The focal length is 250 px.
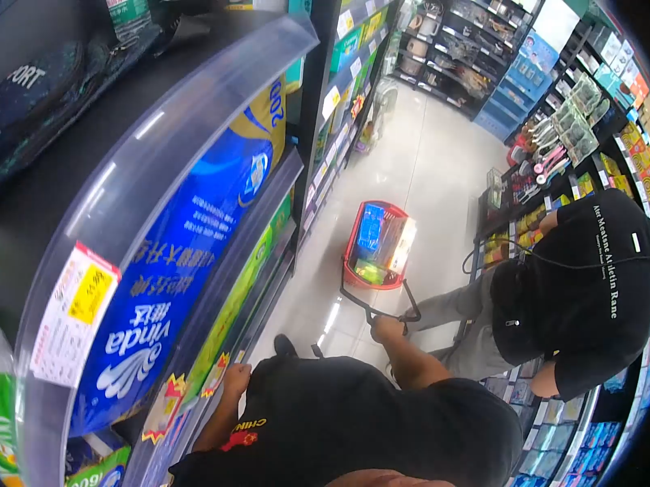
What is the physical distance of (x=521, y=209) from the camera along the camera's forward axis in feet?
4.186

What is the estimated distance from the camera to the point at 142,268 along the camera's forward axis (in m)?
0.186

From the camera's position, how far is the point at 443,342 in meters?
1.545

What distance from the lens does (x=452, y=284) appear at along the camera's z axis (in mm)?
1684

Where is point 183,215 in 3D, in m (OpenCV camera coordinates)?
(-0.144, -0.029, 0.227)

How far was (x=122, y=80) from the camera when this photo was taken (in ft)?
0.452

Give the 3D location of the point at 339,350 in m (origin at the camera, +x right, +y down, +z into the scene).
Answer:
(0.101, 0.654, 1.438)

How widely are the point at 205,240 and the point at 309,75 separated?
281mm

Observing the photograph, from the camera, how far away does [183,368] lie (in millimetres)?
307

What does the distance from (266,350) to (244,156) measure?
4.029 ft

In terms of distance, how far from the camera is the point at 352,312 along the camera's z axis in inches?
65.09

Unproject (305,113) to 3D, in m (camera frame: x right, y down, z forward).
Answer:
(-0.030, -0.221, 0.386)

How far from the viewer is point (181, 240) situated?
23.7cm

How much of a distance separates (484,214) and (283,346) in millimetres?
1793

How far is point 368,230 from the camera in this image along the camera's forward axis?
1229mm
